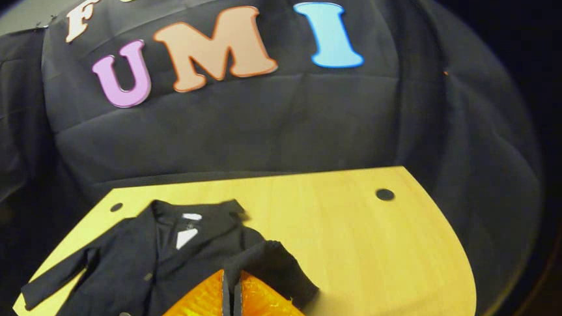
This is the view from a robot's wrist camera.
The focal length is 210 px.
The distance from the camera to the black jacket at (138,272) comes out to 11.4 in.
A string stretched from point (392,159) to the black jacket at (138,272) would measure 33.1 in.
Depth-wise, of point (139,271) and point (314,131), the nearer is point (139,271).
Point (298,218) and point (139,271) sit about 14.5 in from each other.
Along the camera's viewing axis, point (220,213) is 17.9 in out.
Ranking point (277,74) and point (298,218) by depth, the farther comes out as point (277,74).
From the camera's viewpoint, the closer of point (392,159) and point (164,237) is point (164,237).
